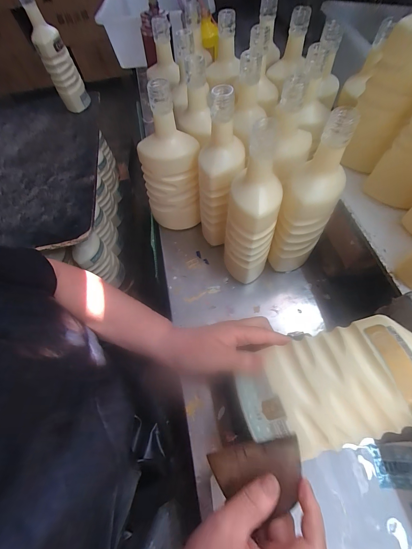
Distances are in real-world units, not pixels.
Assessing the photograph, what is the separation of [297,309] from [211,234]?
20.0cm

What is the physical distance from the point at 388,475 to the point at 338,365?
198 mm

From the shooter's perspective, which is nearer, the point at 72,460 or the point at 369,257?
the point at 72,460

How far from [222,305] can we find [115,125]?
1509 millimetres

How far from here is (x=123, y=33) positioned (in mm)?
627

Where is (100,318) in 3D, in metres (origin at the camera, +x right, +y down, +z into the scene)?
(-0.138, 0.058, 0.326)

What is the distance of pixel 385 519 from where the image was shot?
30.5 cm

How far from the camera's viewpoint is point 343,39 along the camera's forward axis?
40.2 cm

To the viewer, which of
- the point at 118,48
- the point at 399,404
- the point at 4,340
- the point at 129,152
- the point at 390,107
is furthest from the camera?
the point at 129,152

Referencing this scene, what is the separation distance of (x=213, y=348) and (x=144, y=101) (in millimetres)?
757

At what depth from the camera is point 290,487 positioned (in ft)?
0.769

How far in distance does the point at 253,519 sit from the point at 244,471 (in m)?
0.039

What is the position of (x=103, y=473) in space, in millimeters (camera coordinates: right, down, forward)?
(-90, 174, 222)

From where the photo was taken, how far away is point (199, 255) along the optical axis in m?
0.490

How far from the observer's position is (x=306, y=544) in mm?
197

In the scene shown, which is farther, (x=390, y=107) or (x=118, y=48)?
(x=118, y=48)

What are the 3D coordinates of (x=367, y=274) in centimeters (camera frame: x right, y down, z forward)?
(26.2, -0.1, 41.4)

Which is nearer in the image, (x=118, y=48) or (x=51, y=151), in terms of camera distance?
(x=51, y=151)

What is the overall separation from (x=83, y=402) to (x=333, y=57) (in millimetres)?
595

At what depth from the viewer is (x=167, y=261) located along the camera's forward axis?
48.1cm

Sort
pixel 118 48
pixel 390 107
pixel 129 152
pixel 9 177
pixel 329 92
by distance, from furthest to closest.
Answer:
pixel 129 152, pixel 118 48, pixel 9 177, pixel 329 92, pixel 390 107

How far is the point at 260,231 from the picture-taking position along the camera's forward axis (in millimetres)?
335

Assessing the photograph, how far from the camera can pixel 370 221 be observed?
1.167 feet
